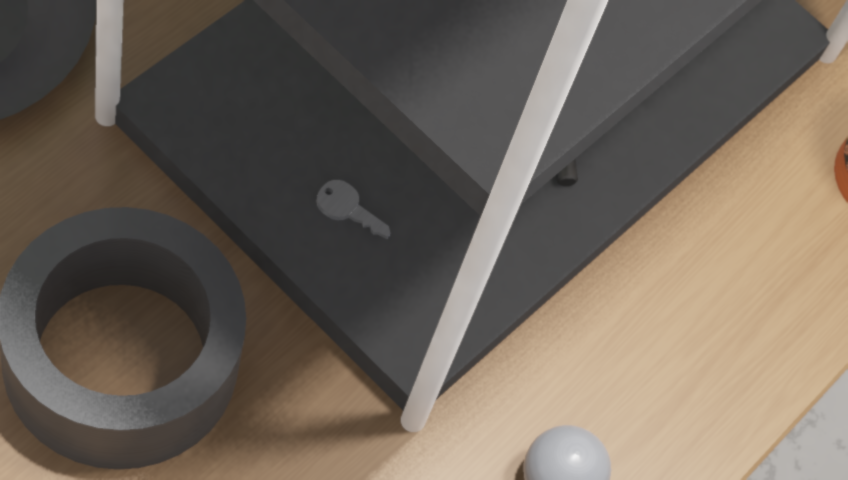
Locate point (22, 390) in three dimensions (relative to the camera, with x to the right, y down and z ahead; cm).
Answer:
(-17.2, 6.4, 80.8)

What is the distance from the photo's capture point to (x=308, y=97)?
0.93 metres

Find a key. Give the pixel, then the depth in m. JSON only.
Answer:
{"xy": [348, 207], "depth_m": 0.899}

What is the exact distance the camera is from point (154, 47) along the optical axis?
3.106 ft

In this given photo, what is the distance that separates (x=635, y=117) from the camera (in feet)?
3.13

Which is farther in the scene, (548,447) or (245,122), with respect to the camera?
(245,122)

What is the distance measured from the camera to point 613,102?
0.72 meters

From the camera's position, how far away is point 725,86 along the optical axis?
3.187 feet

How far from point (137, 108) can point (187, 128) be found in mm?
26

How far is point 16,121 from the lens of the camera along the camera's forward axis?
0.92 meters

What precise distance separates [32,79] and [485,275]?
29.4 cm

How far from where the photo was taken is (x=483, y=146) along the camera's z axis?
703 millimetres

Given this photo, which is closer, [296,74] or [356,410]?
[356,410]

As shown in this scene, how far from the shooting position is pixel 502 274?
0.90 meters

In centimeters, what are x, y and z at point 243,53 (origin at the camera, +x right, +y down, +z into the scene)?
(-8.9, -9.2, 93.3)

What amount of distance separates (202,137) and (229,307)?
0.360ft

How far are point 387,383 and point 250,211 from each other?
0.10 m

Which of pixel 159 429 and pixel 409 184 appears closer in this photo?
pixel 159 429
